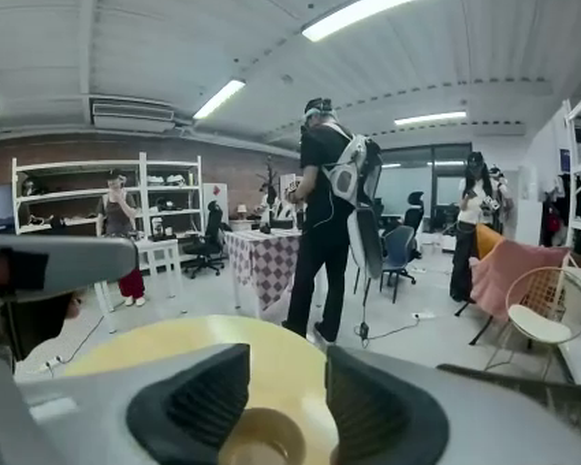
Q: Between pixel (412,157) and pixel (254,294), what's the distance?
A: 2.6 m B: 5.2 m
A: B
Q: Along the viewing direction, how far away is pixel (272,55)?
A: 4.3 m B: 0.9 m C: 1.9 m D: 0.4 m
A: C
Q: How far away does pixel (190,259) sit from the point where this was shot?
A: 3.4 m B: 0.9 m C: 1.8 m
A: A
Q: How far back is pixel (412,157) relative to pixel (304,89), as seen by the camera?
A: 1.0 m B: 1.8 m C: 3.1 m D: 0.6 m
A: B
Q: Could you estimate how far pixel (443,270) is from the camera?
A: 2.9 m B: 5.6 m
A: A
